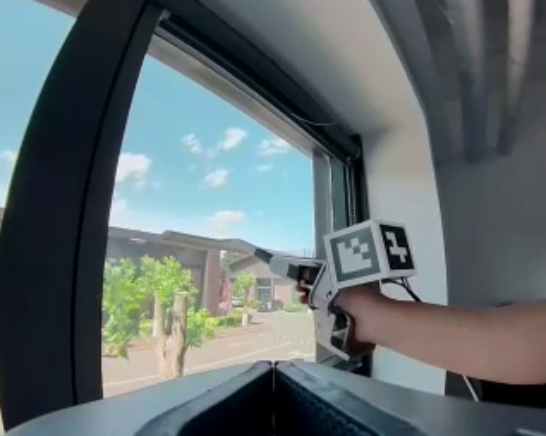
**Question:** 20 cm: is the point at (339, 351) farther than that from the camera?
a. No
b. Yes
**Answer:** b

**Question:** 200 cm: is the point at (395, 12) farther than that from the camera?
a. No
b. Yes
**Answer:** a

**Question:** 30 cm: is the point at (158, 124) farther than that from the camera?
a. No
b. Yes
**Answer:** b

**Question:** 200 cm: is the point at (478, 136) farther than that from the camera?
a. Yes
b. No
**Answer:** b

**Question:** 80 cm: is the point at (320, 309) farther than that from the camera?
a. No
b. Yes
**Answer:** a

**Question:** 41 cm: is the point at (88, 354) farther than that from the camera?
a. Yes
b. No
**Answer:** b

